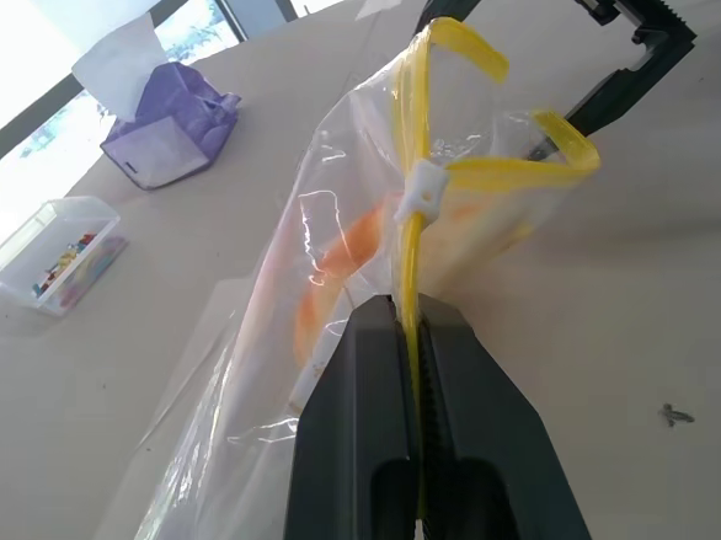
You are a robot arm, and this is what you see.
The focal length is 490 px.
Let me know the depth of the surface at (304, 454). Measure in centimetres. 6.3cm
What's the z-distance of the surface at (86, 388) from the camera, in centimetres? 30.5cm
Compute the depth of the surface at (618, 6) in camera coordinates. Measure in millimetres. 191mm
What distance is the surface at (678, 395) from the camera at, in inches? 6.1in
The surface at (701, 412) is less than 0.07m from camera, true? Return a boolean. False
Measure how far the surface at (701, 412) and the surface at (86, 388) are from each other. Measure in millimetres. 324mm
